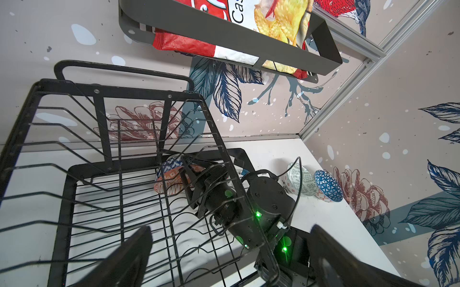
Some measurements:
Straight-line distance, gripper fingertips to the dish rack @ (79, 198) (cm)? About 37.5 cm
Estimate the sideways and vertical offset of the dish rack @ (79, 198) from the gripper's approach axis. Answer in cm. 29.3 cm left and 15.2 cm down
